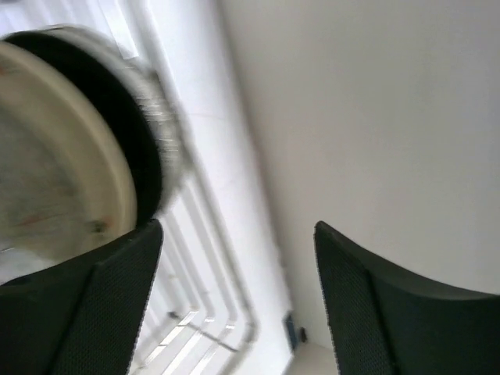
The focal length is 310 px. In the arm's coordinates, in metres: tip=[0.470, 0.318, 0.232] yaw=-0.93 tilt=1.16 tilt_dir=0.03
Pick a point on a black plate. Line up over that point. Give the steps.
Black plate: pixel (129, 125)
Spot straight below the gripper: (142, 213)
Gap right in the picture ≈ -0.015 m
Gap up in the picture ≈ 0.054 m
Picture right, in the arm's axes = (cos(yaw), sin(yaw)) = (cos(-0.93), sin(-0.93)) = (0.598, -0.802)
Picture up, in the arm's axes = (-sin(yaw), cos(yaw)) = (0.802, 0.598)
Move = gap right × picture right + gap up × picture up = -0.015 × (0.598, -0.802) + 0.054 × (0.802, 0.598) = (0.034, 0.044) m
Target = tip + move = (0.470, 0.318) + (0.034, 0.044) = (0.504, 0.362) m
Length of the move = √(0.034² + 0.044²) = 0.056 m
Lined up to begin with (within 0.02 m)? 0.056 ≥ 0.02, so no
